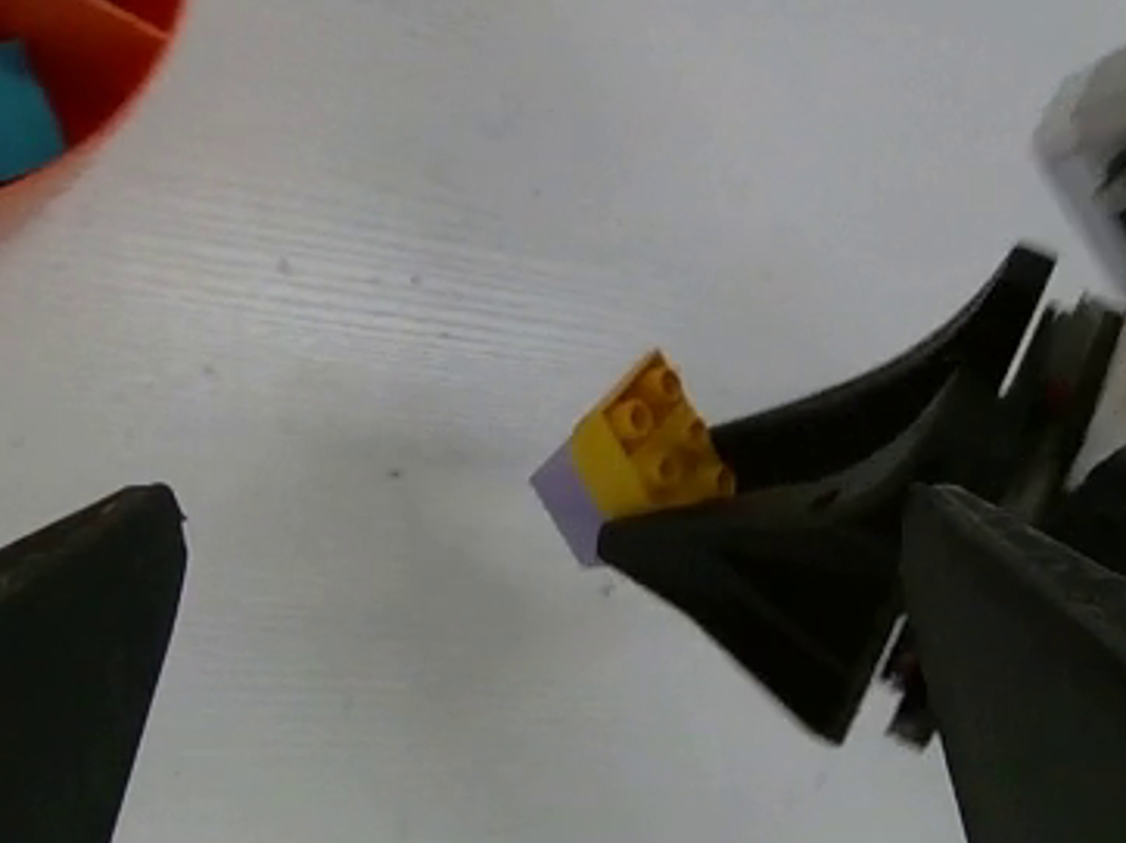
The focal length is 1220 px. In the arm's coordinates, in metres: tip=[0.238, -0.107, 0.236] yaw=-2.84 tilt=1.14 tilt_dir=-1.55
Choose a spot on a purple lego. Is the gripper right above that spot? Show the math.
Purple lego: pixel (561, 493)
Where the gripper would land: (150, 559)
Offset right in the picture ≈ 0.092 m
Offset up in the picture ≈ 0.016 m
Picture right, in the arm's axes = (cos(yaw), sin(yaw)) = (cos(-2.84), sin(-2.84)) = (-0.955, -0.297)
Picture up, in the arm's axes = (-sin(yaw), cos(yaw)) = (0.297, -0.955)
Move = offset right * picture right + offset up * picture up = 0.092 * (-0.955, -0.297) + 0.016 * (0.297, -0.955) = (-0.083, -0.043) m
New position = tip + move = (0.238, -0.107) + (-0.083, -0.043) = (0.155, -0.150) m
Length of the move = sqrt((-0.083)^2 + (-0.043)^2) = 0.093 m
Lined up (within 0.02 m)? 0.093 >= 0.02, so no
